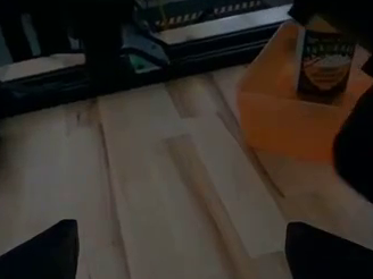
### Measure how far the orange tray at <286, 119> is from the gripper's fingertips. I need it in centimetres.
From the end effector fingertips to the orange tray at <286, 119> it is 26.6 centimetres.

